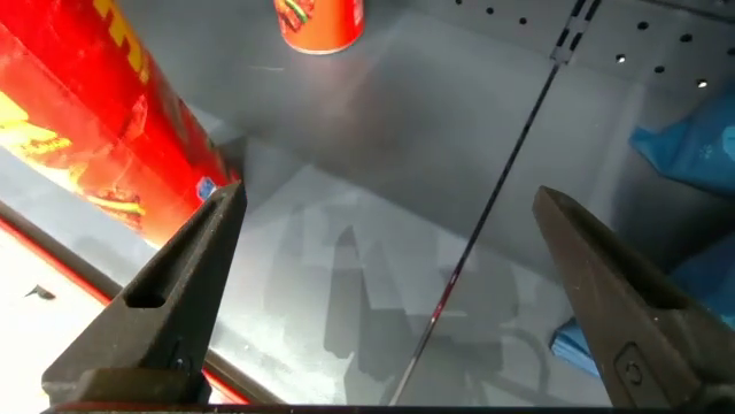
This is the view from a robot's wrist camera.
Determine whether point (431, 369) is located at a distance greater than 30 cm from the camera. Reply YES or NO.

NO

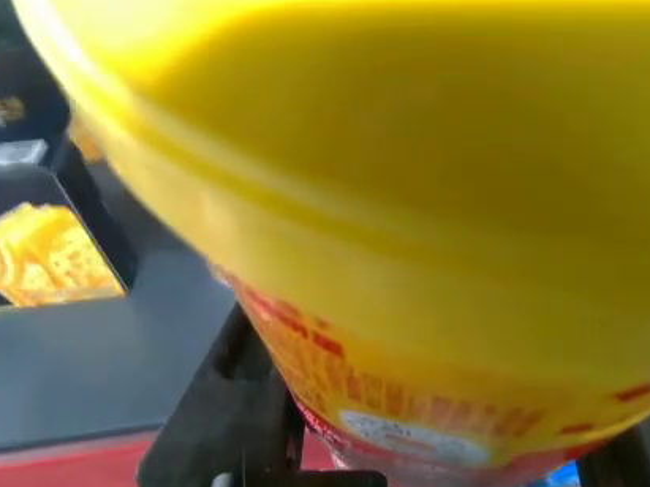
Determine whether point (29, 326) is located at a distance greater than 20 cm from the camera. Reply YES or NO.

YES

